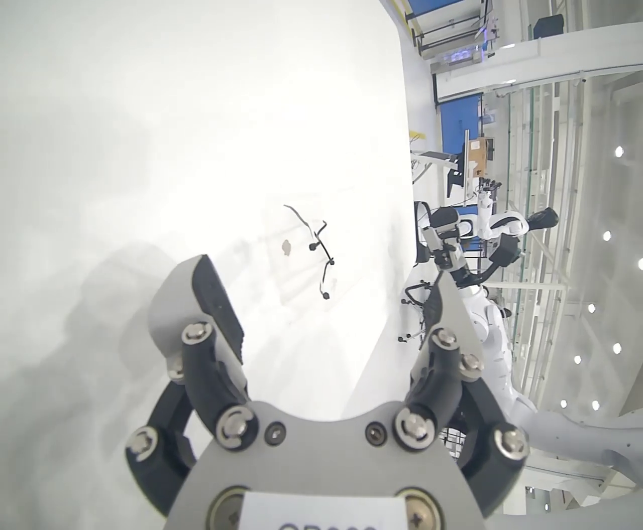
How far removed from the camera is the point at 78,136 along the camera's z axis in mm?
92

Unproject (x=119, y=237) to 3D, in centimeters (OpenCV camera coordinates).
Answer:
(-9.6, -1.3, 10.8)

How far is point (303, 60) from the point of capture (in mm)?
224

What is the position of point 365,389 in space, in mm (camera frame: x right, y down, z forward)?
(328, 1045, 1996)

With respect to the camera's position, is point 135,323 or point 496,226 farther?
point 496,226

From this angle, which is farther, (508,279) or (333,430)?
(508,279)

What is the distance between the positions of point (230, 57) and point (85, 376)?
0.660ft

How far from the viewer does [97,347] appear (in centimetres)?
10.0

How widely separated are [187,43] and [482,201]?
2523 millimetres

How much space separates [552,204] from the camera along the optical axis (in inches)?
183.18

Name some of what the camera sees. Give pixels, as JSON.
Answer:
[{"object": "zip tie", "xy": [330, 260]}]

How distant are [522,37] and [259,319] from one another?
613.0 cm

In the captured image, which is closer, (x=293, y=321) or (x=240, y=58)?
(x=240, y=58)

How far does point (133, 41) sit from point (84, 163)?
6.7cm

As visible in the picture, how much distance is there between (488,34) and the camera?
10.852ft

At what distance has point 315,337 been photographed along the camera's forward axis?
0.258 meters

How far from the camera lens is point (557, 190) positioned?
454.1 centimetres

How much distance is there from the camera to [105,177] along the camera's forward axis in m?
0.102
